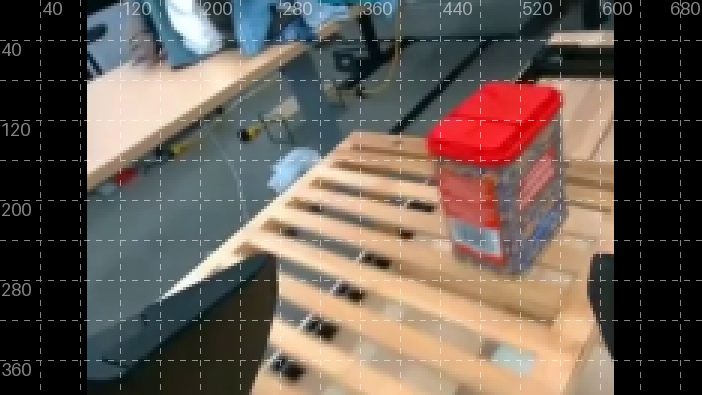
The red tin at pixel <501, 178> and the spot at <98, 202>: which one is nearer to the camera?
the red tin at pixel <501, 178>
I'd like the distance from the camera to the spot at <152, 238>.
roughly 6.9 ft
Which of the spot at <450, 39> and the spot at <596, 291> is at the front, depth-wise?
the spot at <596, 291>
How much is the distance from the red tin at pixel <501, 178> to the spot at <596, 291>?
roughly 0.4 ft
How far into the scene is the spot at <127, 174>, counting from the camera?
roughly 9.0 ft
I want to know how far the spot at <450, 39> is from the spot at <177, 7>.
roughly 6.4 ft
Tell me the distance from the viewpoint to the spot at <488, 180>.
roughly 0.7 ft
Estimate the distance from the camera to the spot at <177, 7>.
roughly 4.1 ft
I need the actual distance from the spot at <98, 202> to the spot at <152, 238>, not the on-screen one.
roughly 2.3 ft
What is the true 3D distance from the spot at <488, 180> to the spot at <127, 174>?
roughly 9.3 ft
